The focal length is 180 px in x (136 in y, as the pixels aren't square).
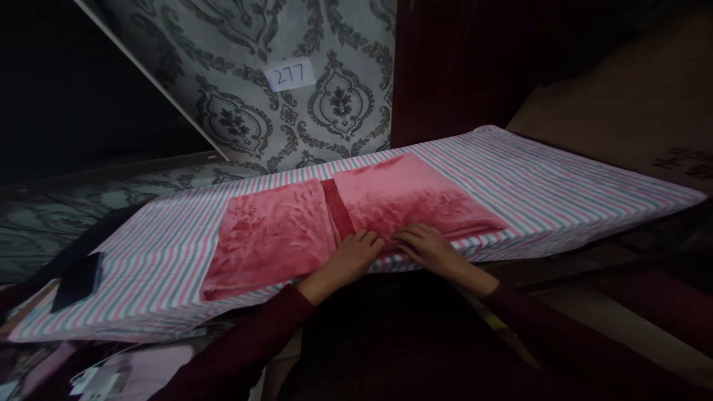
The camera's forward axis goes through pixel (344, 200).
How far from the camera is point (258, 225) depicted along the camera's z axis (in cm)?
45.0

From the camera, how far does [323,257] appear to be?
355 millimetres

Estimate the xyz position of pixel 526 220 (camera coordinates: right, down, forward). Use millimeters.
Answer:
(399, 58, 392)

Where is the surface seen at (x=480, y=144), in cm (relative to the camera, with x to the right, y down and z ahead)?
(50.3, -27.0, 66.0)

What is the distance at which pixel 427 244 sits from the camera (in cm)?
30.7

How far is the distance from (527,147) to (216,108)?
1.003 meters

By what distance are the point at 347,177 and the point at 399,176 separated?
5.95 inches

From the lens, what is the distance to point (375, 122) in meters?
0.648

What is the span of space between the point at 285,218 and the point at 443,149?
0.639m

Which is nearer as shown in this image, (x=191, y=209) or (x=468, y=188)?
(x=468, y=188)

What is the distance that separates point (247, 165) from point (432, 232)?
701mm

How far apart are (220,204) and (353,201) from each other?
1.521ft

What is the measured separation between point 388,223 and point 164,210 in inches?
29.65

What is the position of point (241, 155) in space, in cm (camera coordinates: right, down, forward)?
(-37.9, -21.8, 66.4)

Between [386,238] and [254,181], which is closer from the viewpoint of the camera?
[386,238]

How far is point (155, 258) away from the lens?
463 millimetres

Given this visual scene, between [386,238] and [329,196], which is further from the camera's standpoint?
[329,196]

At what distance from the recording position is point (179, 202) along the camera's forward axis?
64.8 centimetres

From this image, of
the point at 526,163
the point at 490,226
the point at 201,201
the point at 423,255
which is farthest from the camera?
the point at 201,201

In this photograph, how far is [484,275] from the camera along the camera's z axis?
10.92 inches

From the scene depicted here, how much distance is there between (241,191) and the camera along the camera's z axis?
2.102 ft

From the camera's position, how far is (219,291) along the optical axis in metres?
0.337

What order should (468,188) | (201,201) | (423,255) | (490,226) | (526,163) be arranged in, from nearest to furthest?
(423,255) → (490,226) → (468,188) → (526,163) → (201,201)
